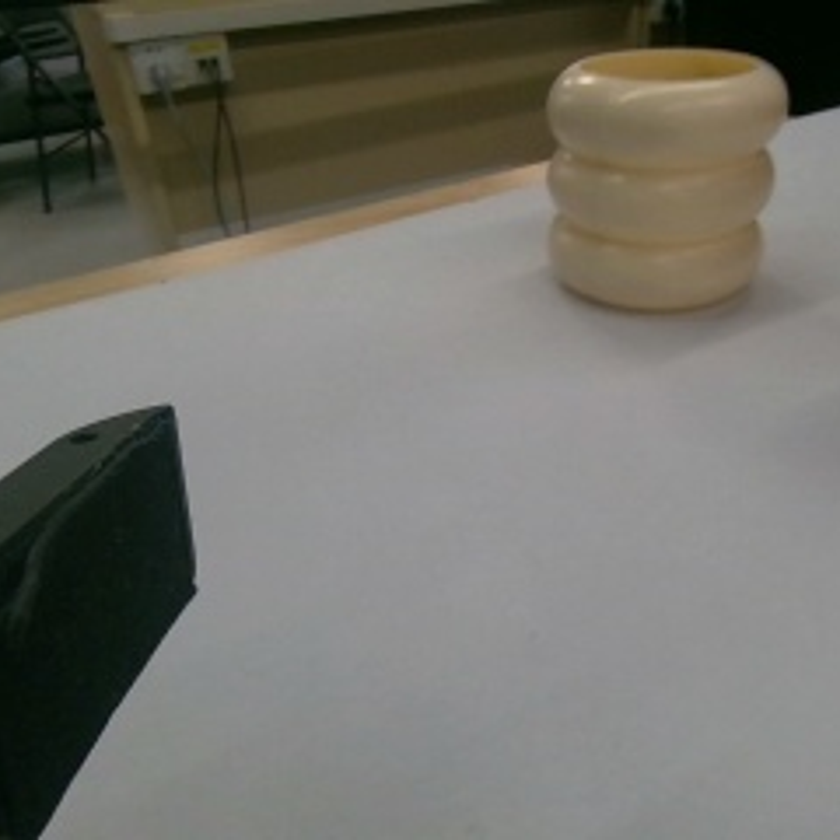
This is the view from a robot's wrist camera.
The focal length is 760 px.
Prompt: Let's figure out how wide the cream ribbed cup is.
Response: The cream ribbed cup: about 98 millimeters.

